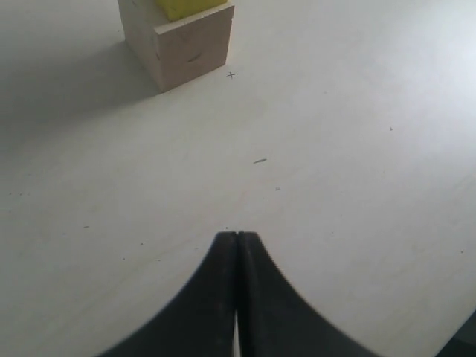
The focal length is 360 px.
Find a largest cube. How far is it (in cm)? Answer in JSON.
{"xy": [179, 51], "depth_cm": 33.3}
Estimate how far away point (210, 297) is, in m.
0.078
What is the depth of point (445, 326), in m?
0.305
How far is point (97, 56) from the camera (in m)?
0.383
